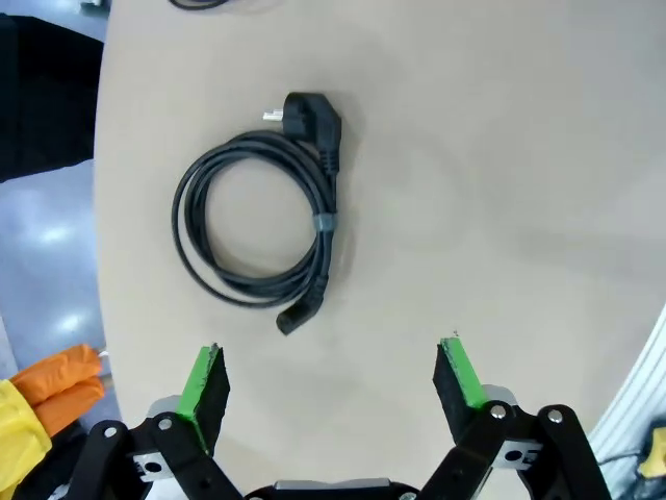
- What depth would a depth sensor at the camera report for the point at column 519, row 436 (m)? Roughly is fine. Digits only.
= 0.09
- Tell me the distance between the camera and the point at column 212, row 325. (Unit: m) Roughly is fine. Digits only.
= 0.38
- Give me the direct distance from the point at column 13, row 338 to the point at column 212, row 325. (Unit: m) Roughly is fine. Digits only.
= 3.53
